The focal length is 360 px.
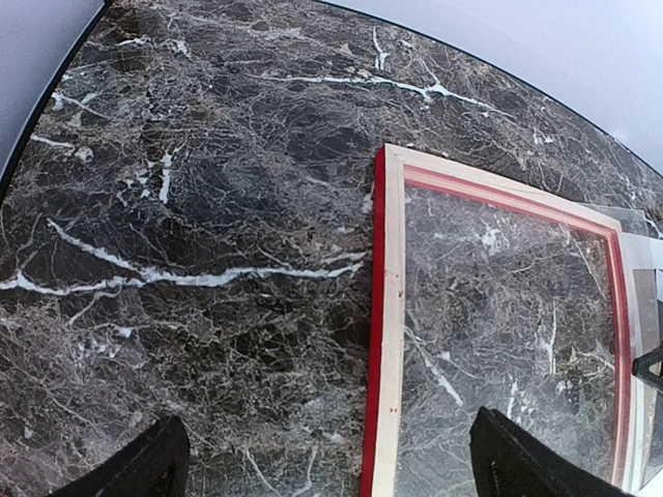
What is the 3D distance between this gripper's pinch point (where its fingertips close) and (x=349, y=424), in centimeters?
13.7

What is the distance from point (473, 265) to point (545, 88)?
1.136ft

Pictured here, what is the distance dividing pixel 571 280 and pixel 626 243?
0.528 feet

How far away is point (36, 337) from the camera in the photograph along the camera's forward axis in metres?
0.177

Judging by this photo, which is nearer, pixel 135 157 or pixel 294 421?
pixel 294 421

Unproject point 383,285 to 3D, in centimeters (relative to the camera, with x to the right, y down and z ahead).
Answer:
(4.0, 2.3, 22.9)

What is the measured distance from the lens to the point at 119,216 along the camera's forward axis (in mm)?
214

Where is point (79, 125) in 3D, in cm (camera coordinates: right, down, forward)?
(-19.2, -9.8, 22.3)

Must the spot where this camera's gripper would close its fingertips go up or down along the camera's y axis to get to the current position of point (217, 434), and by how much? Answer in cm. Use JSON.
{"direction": "down", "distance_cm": 5.9}

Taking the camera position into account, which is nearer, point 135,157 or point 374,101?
point 135,157

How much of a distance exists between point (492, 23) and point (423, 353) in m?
0.388

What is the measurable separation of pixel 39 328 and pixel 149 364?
0.083 metres

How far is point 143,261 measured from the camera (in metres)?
0.211

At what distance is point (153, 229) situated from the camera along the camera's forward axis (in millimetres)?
218

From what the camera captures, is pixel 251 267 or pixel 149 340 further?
pixel 251 267

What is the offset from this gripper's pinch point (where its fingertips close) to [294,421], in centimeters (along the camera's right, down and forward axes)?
(-2.0, 5.4, 11.4)

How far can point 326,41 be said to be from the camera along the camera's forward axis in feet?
1.007

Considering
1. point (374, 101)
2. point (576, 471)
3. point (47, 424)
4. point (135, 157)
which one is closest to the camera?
point (576, 471)

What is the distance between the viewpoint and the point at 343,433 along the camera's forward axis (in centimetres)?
21.1

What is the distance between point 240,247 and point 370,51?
0.239 meters

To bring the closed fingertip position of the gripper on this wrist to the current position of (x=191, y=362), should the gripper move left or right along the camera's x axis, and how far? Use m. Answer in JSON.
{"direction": "left", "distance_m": 0.084}

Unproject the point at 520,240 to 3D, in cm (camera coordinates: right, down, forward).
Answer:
(18.4, -0.9, 29.7)

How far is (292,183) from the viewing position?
0.830 ft

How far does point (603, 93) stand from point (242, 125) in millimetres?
531

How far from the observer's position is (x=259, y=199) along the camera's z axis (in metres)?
0.243

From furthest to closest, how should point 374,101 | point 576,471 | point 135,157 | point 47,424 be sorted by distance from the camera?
point 374,101
point 135,157
point 47,424
point 576,471

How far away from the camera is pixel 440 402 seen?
0.234 meters
